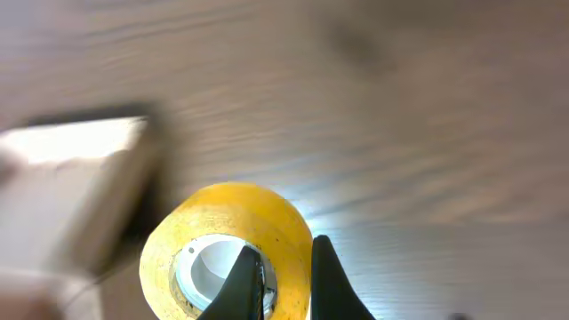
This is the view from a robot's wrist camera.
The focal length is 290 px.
Q: Quick sanity check: the spot at (182, 182) more than 400 mm out from the camera?
A: No
Q: How far from the camera would you say the spot at (70, 220) is? Roughly is fine. Answer in a sentence.
A: The camera depth at the spot at (70, 220) is 255 mm.
Q: Distance from the spot at (234, 100) to the spot at (70, 220)? Roughly is fine. Answer in a sentence.
A: The Euclidean distance from the spot at (70, 220) to the spot at (234, 100) measures 181 mm.
Q: How far is the spot at (401, 160) to the spot at (182, 182)? Roughly is fine. Answer in a sentence.
A: Measured point to point, the spot at (401, 160) and the spot at (182, 182) are 206 mm apart.
Q: I want to know how far the spot at (270, 70) is from the spot at (119, 45). Roughly is fine. Answer in a sentence.
A: The spot at (270, 70) and the spot at (119, 45) are 162 mm apart.
Q: Find the depth of the spot at (385, 196). Roughly is fine. Answer in a sentence.
A: The spot at (385, 196) lies at roughly 240 mm from the camera.
Q: Determine whether the spot at (234, 100) is positioned at a distance of less than 600 mm from the camera.
A: Yes
